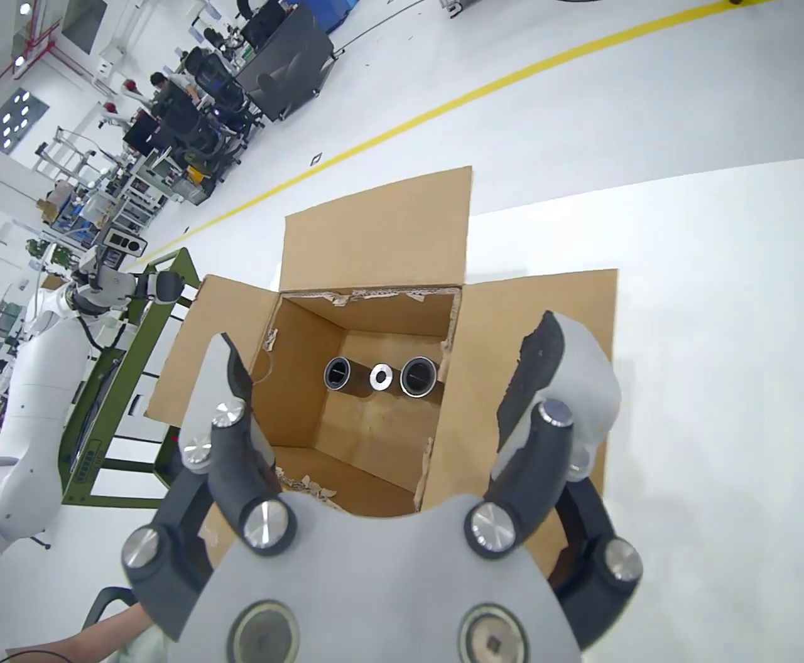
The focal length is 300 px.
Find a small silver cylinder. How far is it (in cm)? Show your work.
Position in the image: (344, 376)
Edge pixels: (345, 393), (353, 361)
Size in pixels = √((353 − 345)² + (393 − 361)²) = 33 px
Real size ≈ 4.7 cm
Distance from the camera = focal length × real size ÷ size in pixels = 300 × 4.7 ÷ 33 = 42.7 cm
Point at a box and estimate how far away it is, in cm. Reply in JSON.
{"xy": [372, 286], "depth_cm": 34.5}
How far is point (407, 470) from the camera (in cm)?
40.2
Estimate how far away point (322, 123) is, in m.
2.695
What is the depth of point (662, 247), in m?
0.332
